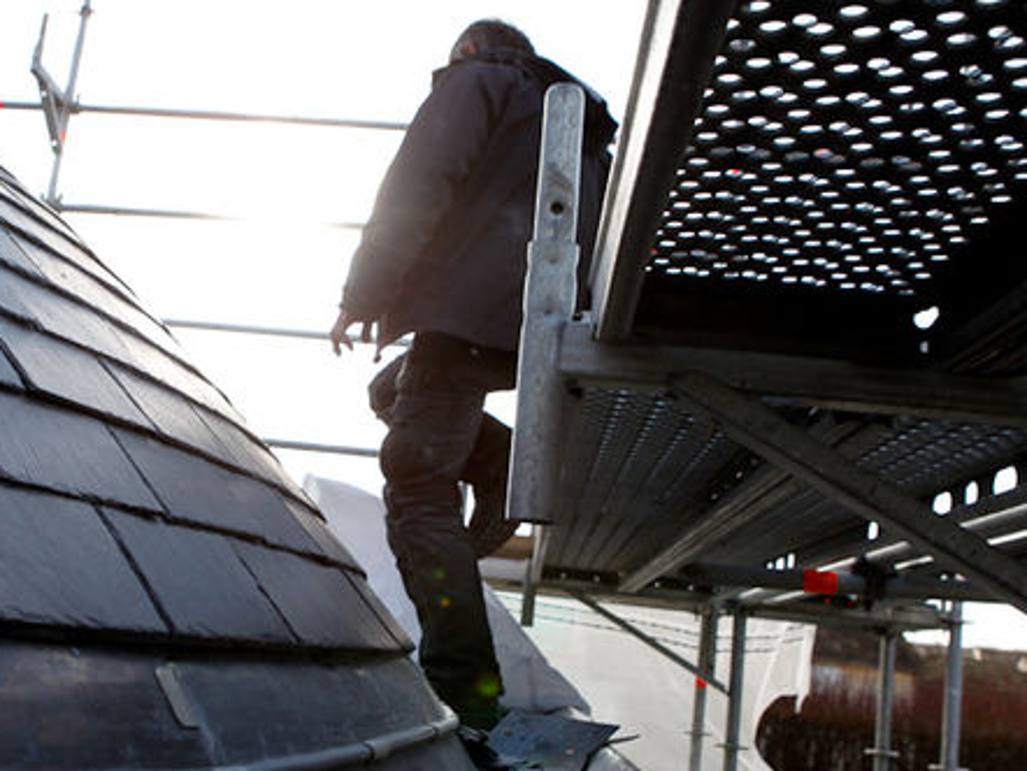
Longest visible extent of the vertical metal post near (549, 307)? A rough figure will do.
Roughly 0.8 m.
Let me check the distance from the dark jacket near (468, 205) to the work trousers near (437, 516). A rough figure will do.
Roughly 0.8 m.
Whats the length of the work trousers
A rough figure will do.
Roughly 1.0 m.
